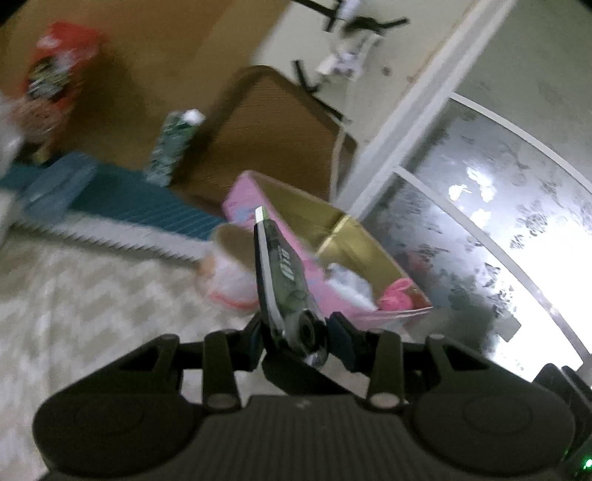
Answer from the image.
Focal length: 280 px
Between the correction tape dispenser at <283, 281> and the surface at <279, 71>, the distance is 473mm.
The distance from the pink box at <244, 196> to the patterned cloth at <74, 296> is 289mm.
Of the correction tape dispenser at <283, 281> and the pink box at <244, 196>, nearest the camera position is the correction tape dispenser.
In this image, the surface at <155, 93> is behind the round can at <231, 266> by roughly 111mm.
